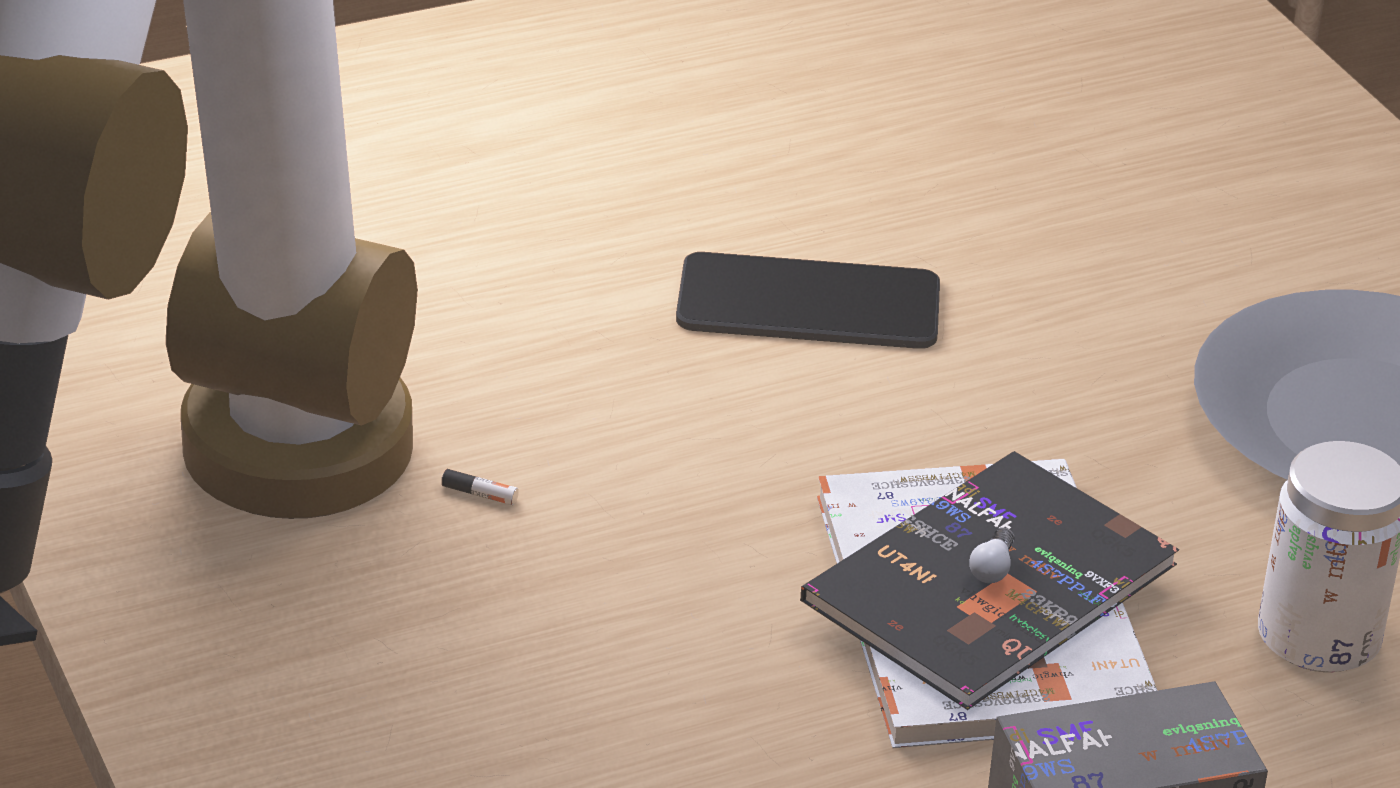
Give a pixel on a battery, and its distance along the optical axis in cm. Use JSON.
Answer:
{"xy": [480, 487], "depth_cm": 198.1}

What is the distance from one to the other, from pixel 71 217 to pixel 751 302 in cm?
74.9

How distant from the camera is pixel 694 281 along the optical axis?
2.15 m

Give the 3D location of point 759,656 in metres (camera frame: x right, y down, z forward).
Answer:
(0.032, 0.142, 1.886)

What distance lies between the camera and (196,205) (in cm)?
221.4

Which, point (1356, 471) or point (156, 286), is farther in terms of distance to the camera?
point (156, 286)

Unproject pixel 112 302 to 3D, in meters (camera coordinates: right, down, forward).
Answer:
(-0.359, -0.056, 2.126)

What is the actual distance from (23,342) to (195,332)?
0.42 m

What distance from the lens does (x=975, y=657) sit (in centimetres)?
185.2

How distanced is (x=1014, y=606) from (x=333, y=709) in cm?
37.1

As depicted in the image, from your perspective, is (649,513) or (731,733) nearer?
(731,733)

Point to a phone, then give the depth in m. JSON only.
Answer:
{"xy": [809, 300], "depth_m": 2.142}

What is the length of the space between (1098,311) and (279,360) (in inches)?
21.23

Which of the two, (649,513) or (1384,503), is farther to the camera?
(649,513)

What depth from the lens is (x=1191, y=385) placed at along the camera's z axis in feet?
6.89

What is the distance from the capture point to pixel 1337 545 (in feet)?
6.02

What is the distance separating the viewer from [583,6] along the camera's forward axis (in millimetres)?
2431

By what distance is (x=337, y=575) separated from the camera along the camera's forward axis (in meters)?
1.93

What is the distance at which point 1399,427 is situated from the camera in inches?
81.42
